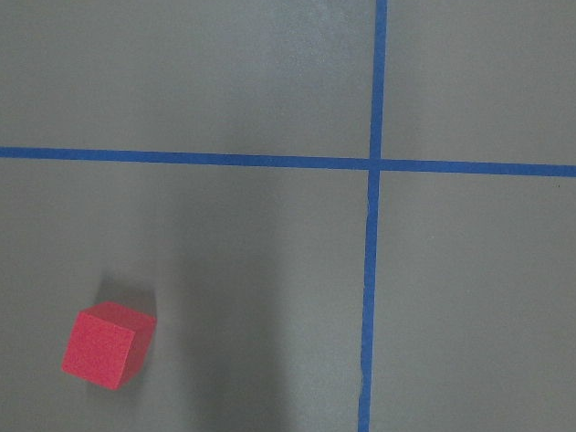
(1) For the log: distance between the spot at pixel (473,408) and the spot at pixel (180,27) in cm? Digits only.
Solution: 43.2
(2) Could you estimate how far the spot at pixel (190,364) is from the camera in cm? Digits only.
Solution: 38.3
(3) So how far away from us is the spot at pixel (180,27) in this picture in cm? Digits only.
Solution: 38.8
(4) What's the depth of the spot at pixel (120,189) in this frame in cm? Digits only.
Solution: 38.9
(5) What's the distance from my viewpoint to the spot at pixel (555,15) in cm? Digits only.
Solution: 36.8
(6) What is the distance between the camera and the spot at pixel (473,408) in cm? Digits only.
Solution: 36.9
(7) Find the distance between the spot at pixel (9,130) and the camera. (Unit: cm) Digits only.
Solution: 39.5
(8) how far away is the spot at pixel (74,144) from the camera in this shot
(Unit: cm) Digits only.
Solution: 39.2
